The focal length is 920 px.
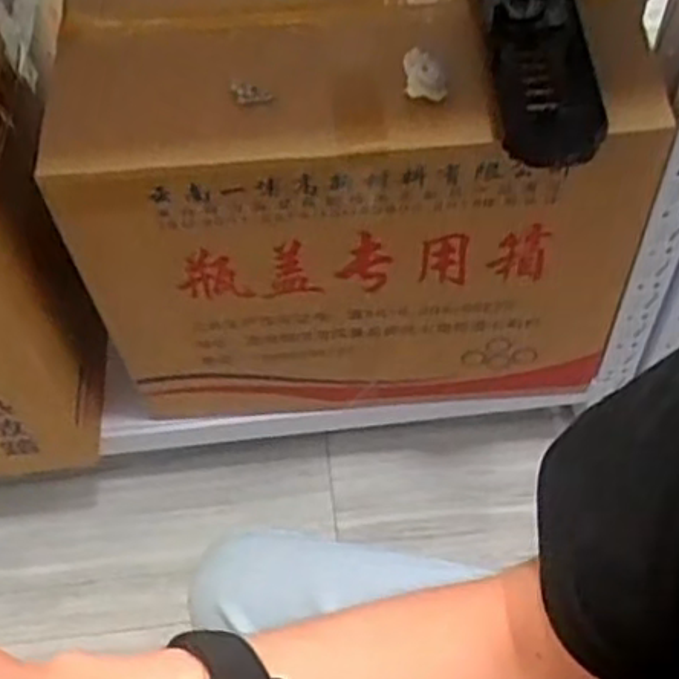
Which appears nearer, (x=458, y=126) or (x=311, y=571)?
(x=311, y=571)

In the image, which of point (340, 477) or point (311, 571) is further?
point (340, 477)

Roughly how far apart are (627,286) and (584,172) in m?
0.221

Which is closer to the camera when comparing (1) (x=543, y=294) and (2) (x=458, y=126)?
(2) (x=458, y=126)

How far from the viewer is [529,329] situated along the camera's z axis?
1.111 meters

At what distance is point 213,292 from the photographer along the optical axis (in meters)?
1.038

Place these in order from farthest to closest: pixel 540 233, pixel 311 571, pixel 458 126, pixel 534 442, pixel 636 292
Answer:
pixel 534 442, pixel 636 292, pixel 540 233, pixel 458 126, pixel 311 571

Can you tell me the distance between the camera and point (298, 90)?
114.9 centimetres

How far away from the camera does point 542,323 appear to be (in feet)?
3.616

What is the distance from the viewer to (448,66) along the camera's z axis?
1058 mm

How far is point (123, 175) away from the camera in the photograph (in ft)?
2.884

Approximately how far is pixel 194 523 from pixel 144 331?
364 millimetres

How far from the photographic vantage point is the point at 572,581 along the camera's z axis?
367mm

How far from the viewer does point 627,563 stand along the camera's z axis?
1.142ft

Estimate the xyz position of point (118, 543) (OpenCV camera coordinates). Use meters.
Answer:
(-0.325, 0.301, 1.333)

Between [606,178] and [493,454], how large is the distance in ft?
1.803

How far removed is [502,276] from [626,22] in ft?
0.943

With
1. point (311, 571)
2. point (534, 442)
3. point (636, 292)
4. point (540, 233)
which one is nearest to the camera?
point (311, 571)

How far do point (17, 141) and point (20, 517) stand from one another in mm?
604

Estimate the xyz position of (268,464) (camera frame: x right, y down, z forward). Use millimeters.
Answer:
(-105, 185, 1348)

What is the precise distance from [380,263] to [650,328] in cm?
35.4

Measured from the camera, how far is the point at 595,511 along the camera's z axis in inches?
14.67

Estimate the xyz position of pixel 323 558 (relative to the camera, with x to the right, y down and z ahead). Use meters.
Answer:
(-0.013, 0.180, 0.744)
